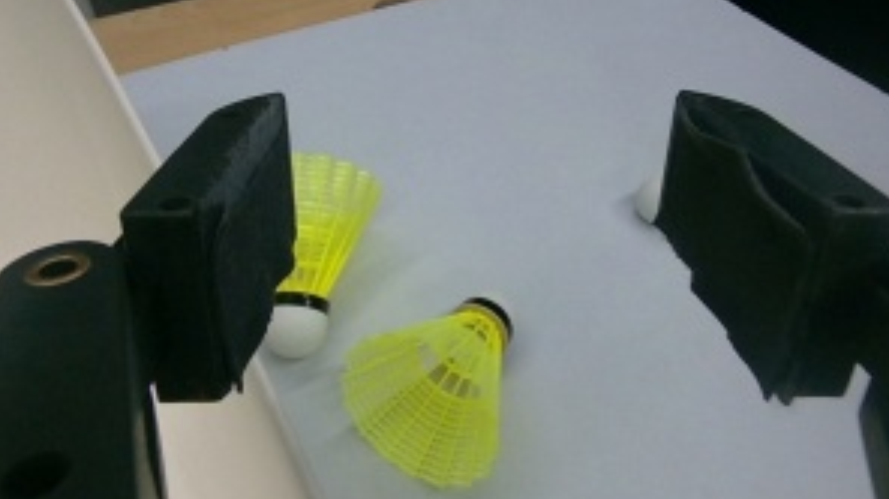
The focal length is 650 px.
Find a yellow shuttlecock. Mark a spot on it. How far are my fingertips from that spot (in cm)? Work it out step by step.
Where the fingertips would meet: pixel (464, 137), depth ~ 10.8 cm
Yellow shuttlecock: pixel (424, 368), depth ~ 24.8 cm
Forward = object depth - fingertip depth = 24.8 - 10.8 = 14.0 cm
Right of the fingertips ~ -0.9 cm
Down from the fingertips ~ 8.2 cm
Distance = sqrt(forward**2 + right**2 + down**2) = sqrt(14.0**2 + (-0.9)**2 + 8.2**2) = 16.2 cm
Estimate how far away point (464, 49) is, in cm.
46.0
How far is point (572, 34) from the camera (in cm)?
49.2
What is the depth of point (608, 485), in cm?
25.7
